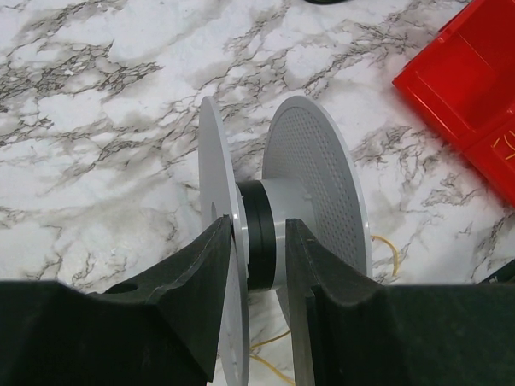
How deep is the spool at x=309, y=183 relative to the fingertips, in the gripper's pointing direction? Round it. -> The spool at x=309, y=183 is 5 centimeters ahead.
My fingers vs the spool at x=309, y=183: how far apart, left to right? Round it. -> 3 centimeters to the right, more or less.
